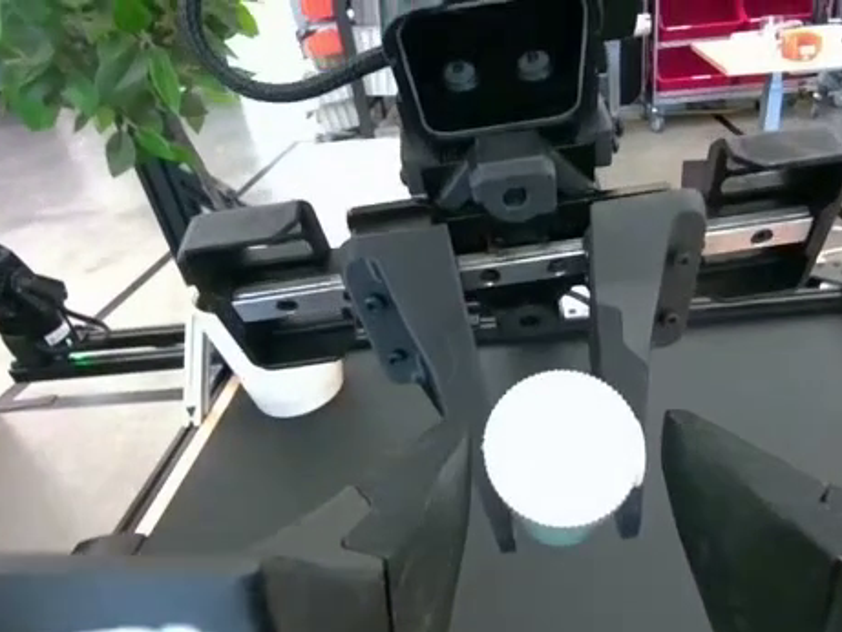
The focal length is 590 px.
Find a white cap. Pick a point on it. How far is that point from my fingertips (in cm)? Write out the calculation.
Where the fingertips would meet: pixel (565, 432), depth ~ 10.9 cm
White cap: pixel (565, 431), depth ~ 10.3 cm
Ahead = object depth - fingertip depth = 10.3 - 10.9 = -0.6 cm
Right of the fingertips ~ -0.1 cm
Down from the fingertips ~ -0.1 cm
Straight-line distance = sqrt(ahead**2 + right**2 + down**2) = sqrt((-0.6)**2 + (-0.1)**2 + (-0.1)**2) = 0.6 cm
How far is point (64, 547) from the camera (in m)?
1.60
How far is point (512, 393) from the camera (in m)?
0.11
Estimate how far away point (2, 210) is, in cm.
382.6
